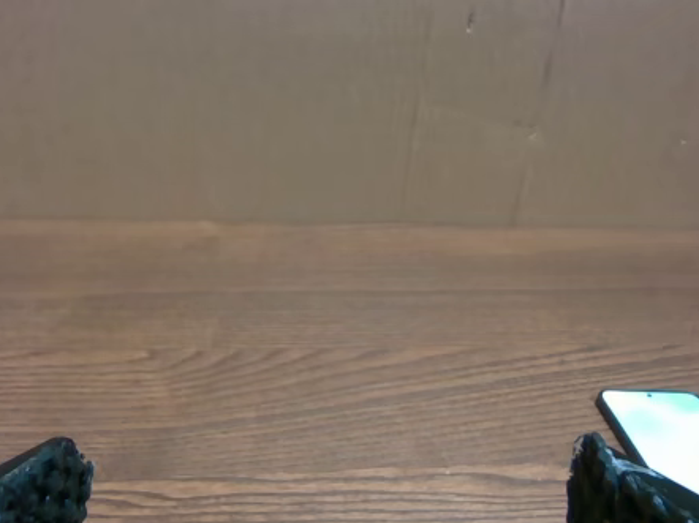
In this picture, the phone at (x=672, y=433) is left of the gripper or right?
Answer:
right
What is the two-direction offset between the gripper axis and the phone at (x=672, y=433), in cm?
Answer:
right 22.4 centimetres, then down 16.4 centimetres
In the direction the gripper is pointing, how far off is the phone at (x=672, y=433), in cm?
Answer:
18.9 centimetres
